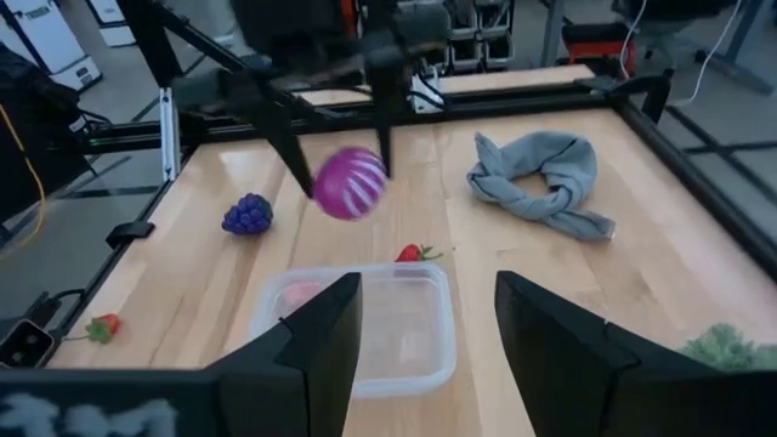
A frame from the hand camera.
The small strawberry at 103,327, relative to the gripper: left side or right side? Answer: left
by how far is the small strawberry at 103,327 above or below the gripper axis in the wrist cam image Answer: Shift 187 mm down to line up.
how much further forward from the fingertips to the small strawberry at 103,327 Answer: 240 mm more.
